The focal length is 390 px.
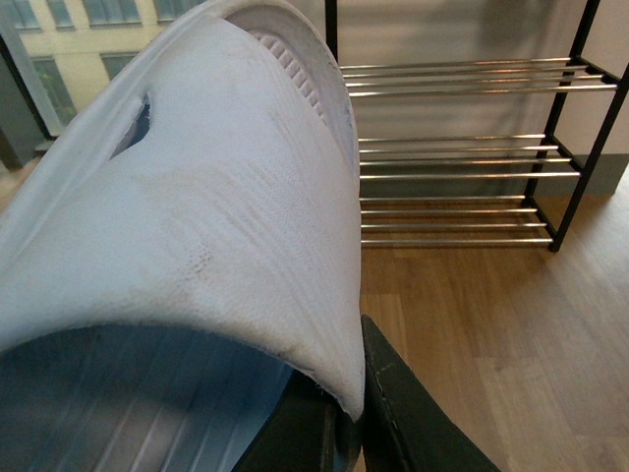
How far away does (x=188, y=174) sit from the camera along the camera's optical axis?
0.07 metres

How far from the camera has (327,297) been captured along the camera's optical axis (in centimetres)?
7.2

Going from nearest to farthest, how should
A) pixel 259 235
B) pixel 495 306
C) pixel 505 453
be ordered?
pixel 259 235 → pixel 505 453 → pixel 495 306

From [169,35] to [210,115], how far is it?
0.102ft

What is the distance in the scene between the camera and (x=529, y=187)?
0.99 meters

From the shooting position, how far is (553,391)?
0.59m

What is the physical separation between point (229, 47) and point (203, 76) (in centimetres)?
1.4

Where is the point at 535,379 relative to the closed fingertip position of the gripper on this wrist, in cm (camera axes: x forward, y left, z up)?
(50.9, -33.8, -19.5)

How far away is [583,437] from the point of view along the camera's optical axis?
1.784 ft

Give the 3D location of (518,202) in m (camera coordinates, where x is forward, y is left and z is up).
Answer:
(0.975, -0.510, 0.097)

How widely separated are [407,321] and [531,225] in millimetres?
395

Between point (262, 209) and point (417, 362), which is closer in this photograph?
point (262, 209)

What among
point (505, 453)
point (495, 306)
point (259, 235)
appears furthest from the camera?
point (495, 306)

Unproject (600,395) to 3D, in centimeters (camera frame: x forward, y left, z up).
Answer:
(58.6, -43.2, -23.4)

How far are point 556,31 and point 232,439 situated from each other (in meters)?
0.94

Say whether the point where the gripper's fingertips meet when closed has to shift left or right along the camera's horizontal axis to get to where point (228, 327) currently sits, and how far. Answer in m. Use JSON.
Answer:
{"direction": "left", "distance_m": 0.021}

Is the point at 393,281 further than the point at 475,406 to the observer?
Yes

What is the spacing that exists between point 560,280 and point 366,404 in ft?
2.75

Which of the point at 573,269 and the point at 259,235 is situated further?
the point at 573,269

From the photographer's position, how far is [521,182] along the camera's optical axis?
1000 millimetres

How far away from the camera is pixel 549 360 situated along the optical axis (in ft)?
2.08

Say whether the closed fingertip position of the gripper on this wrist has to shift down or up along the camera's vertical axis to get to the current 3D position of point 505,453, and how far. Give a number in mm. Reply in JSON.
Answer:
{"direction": "down", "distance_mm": 269}

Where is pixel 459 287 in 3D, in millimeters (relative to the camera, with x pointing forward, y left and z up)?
(758, -281, -91)

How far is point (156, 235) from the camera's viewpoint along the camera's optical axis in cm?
6.0

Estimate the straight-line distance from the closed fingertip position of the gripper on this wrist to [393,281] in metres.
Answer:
0.69

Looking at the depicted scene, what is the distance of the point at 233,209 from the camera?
0.215 ft

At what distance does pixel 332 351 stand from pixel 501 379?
648 mm
